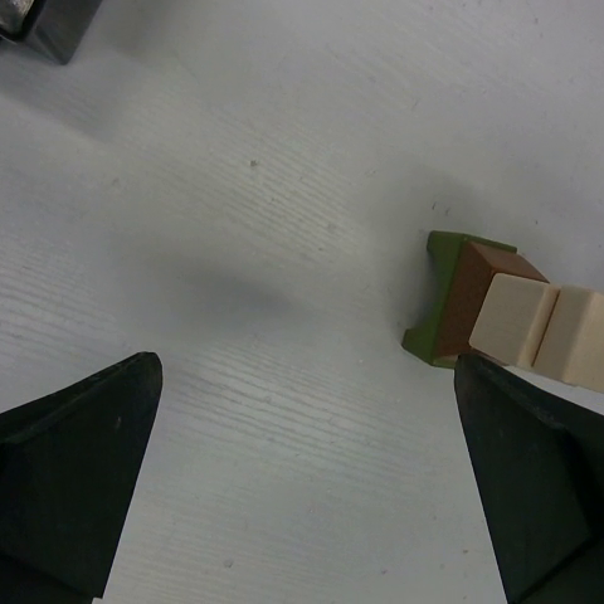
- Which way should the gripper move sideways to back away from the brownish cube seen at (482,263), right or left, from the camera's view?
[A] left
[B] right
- A
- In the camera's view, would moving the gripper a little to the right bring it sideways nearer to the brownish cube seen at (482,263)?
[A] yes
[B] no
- A
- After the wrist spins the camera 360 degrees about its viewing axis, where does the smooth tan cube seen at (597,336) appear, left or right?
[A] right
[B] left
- A
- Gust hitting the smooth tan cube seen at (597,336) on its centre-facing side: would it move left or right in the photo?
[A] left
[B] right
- B
